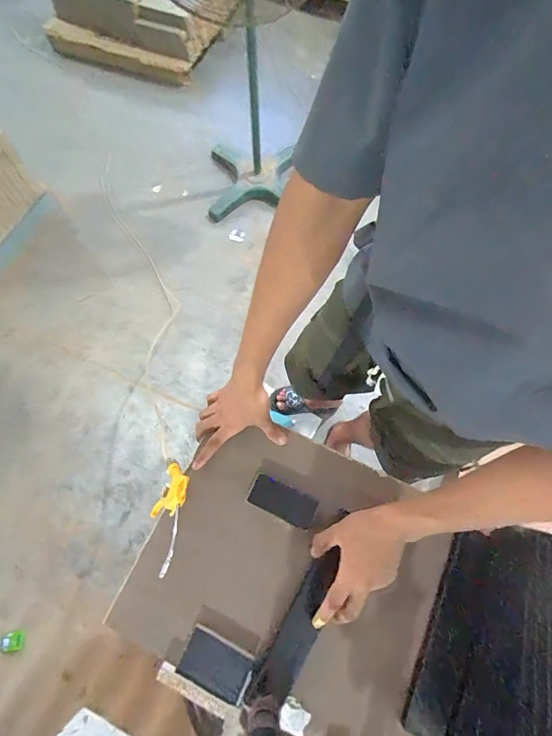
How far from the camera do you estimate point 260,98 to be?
2.012 meters

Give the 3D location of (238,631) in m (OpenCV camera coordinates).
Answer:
(-0.054, 0.377, 0.524)

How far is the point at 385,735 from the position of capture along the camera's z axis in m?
0.497

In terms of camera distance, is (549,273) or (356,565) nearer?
(549,273)

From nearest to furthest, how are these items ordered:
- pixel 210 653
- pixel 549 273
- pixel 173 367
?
pixel 549 273 → pixel 210 653 → pixel 173 367

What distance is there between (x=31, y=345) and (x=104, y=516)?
0.767 m

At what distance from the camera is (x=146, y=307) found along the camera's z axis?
5.693 feet

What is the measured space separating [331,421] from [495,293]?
129.7 cm

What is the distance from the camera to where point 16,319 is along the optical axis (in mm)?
1551

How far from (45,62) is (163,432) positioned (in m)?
1.532

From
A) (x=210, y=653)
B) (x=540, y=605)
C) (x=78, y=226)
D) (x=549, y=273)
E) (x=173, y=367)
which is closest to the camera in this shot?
(x=549, y=273)

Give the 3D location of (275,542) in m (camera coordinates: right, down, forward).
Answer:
(-0.001, 0.272, 0.570)

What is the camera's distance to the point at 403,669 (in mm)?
530

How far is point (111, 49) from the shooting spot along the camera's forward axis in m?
1.792

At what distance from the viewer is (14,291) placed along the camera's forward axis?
1579 mm

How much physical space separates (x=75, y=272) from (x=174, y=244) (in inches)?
20.20

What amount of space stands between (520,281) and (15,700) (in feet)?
5.777

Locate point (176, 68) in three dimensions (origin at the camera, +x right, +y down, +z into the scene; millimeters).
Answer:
(-564, -1691, 2065)

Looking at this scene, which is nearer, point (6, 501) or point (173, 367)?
point (6, 501)

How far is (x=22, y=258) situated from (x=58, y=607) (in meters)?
1.379

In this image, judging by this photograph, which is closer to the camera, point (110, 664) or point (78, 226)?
point (110, 664)

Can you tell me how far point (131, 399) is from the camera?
1.458 metres

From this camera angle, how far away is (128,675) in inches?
46.00
